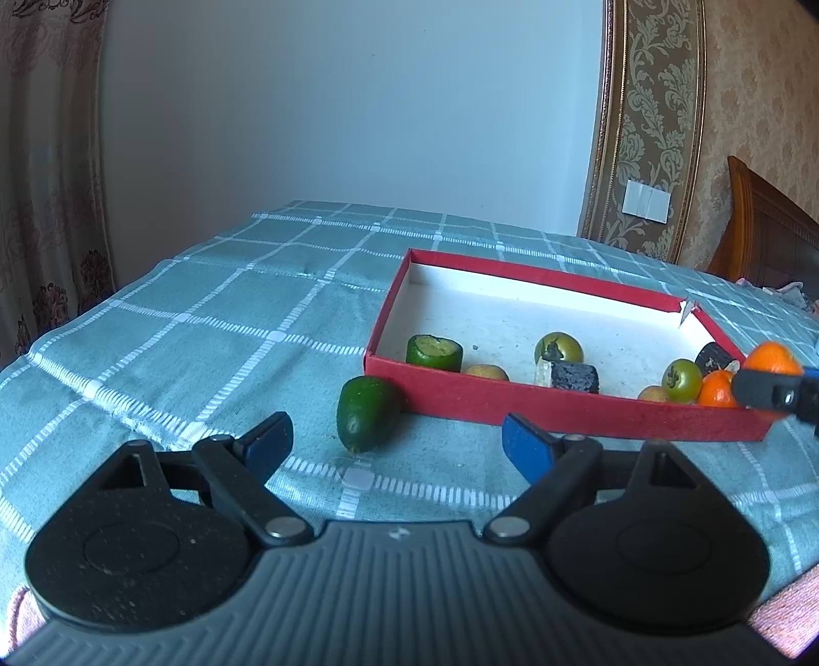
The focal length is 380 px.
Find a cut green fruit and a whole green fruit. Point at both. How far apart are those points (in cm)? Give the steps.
Cut green fruit: pixel (434, 353), depth ≈ 20.4 cm
Whole green fruit: pixel (366, 412), depth ≈ 17.3 cm
Gap across the image ≈ 4.2 cm
Depth gap = 20.4 - 17.3 = 3.1 cm
Straight-line distance = √(gap across the image² + depth gap²) = √(4.2² + 3.1²) = 5.2 cm
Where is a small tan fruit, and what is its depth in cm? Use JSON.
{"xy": [485, 371], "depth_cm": 20.2}
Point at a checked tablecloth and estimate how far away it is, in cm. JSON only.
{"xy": [204, 328], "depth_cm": 26.4}
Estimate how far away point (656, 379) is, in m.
0.25
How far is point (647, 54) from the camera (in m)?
0.63
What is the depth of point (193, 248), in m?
0.41
